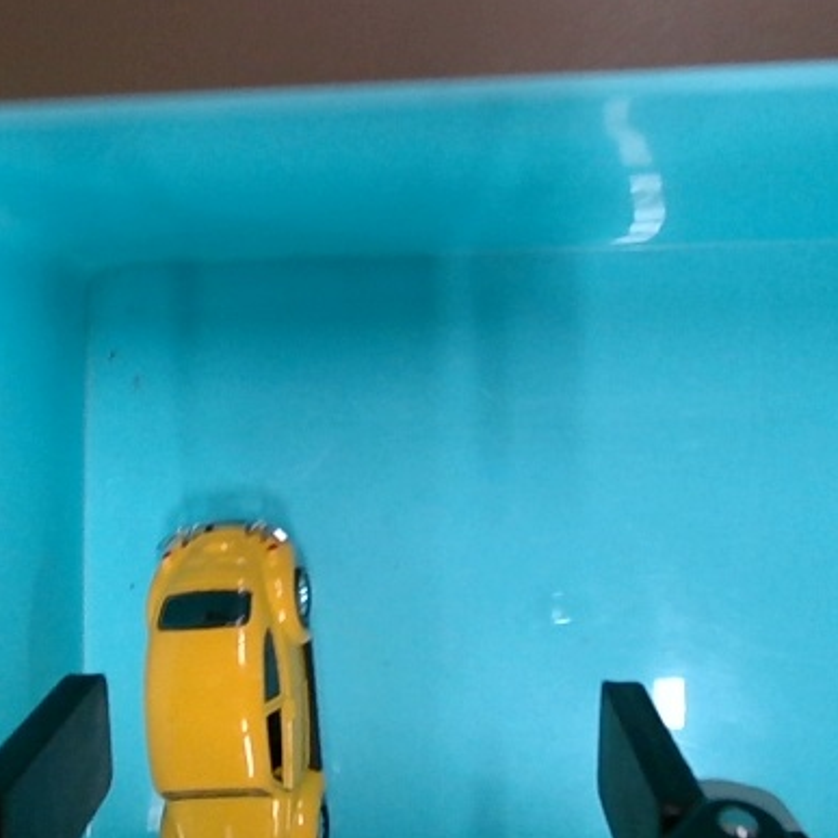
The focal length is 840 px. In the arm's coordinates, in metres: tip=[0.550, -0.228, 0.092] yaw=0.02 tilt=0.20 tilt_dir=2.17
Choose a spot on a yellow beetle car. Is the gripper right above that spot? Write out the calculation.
Yellow beetle car: pixel (230, 663)
Going straight down, the gripper lands at: (414, 601)
Offset right in the picture ≈ -0.047 m
Offset up in the picture ≈ -0.011 m
Picture right, in the arm's axes = (cos(yaw), sin(yaw)) = (cos(0.02), sin(0.02)) = (1.000, 0.020)
Picture up, in the arm's axes = (-sin(yaw), cos(yaw)) = (-0.020, 1.000)
Move = offset right × picture right + offset up × picture up = -0.047 × (1.000, 0.020) + (-0.011) × (-0.020, 1.000) = (-0.047, -0.012) m
New position = tip + move = (0.550, -0.228) + (-0.047, -0.012) = (0.503, -0.240) m
Length of the move = √((-0.047)² + (-0.012)²) = 0.049 m
Lined up (within 0.02 m)? 0.049 ≥ 0.02, so no
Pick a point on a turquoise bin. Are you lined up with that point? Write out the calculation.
Turquoise bin: pixel (687, 382)
Going straight down, the gripper lands at: (414, 601)
Offset right in the picture ≈ 0.085 m
Offset up in the picture ≈ 0.066 m
Picture right, in the arm's axes = (cos(yaw), sin(yaw)) = (cos(0.02), sin(0.02)) = (1.000, 0.020)
Picture up, in the arm's axes = (-sin(yaw), cos(yaw)) = (-0.020, 1.000)
Move = offset right × picture right + offset up × picture up = 0.085 × (1.000, 0.020) + 0.066 × (-0.020, 1.000) = (0.084, 0.068) m
New position = tip + move = (0.550, -0.228) + (0.084, 0.068) = (0.634, -0.160) m
Length of the move = √(0.084² + 0.068²) = 0.108 m
Lined up (within 0.02 m)? 0.108 ≥ 0.02, so no
